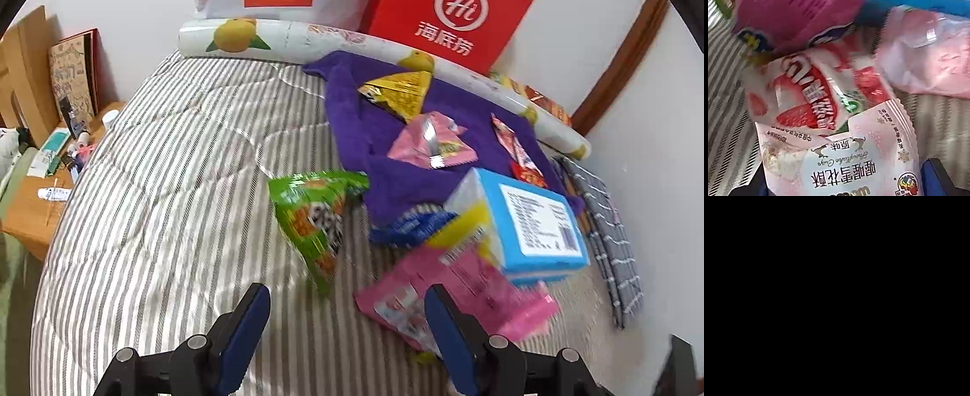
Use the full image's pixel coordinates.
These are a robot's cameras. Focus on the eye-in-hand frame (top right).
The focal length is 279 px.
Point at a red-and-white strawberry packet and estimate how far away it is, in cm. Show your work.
Location: (819, 91)
Opposite edges: (745, 104), (885, 78)
Size in pixels = √((885 − 745)² + (104 − 78)²) = 142 px
Physical size ≈ 6.9 cm
Depth = focal length × physical size / size in pixels = 279 × 6.9 / 142 = 13.6 cm
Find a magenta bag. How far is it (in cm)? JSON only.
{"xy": [797, 2], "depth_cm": 13.2}
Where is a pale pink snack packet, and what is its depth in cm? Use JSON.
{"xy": [841, 181], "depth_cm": 9.5}
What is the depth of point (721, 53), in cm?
19.4
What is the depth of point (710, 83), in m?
0.179
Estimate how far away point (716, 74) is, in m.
0.183
